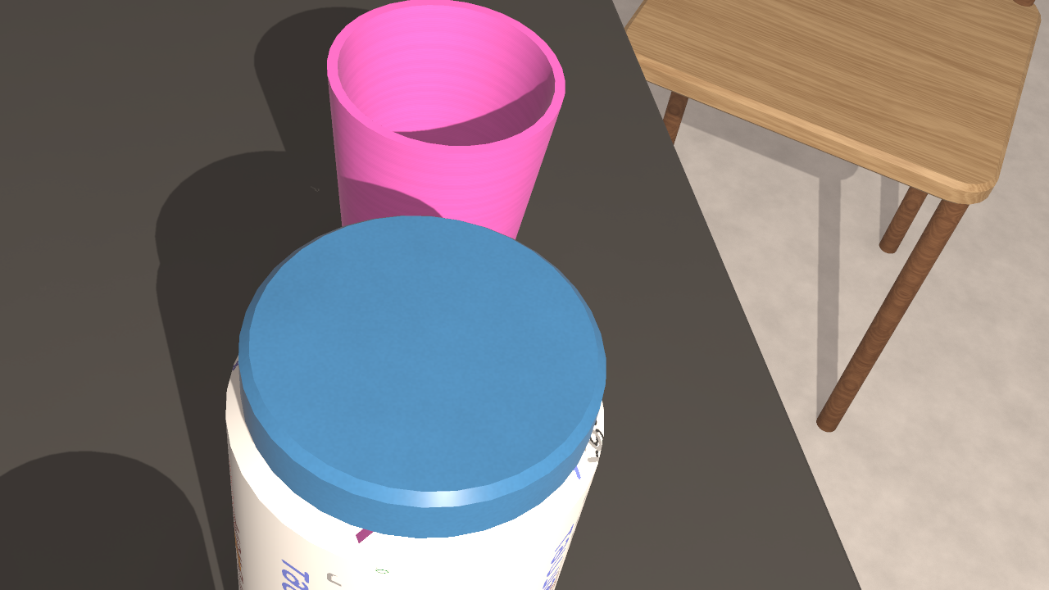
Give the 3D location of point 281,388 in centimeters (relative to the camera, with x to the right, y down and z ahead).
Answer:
(-4.5, 1.7, 22.2)

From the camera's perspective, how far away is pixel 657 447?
1.335ft

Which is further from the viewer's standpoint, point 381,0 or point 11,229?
point 381,0

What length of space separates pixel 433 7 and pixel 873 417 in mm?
1386

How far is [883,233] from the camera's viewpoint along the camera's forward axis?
187.6 cm

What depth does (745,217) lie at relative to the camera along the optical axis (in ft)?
6.087

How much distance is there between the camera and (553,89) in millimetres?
351

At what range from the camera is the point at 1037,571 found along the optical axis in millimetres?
1509

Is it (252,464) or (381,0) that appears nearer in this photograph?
(252,464)

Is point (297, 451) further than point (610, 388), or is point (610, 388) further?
point (610, 388)

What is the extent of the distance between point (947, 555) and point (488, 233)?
55.23 inches

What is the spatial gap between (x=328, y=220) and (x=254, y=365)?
0.768 feet

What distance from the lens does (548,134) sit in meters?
0.346

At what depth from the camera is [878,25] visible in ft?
4.692

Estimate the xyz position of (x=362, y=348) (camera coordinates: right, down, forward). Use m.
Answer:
(-0.031, 0.010, 0.230)

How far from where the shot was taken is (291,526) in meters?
0.226

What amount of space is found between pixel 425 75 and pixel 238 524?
6.99 inches
